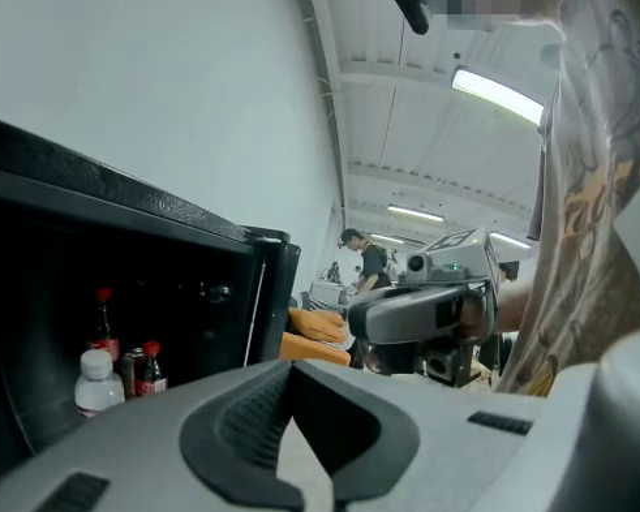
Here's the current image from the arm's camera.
For the log: distance between point (381, 162) and point (342, 89) in millimeters?
1584 mm
please estimate depth for point (284, 325)
In millimeters, please.
335 mm
Estimate the camera's range to point (394, 134). In millimeters, please.
2271 mm
What distance is point (381, 162) from the camera at in millimeters?
2940 mm
What depth does the camera see point (296, 341) at in millimeters?
1170 mm
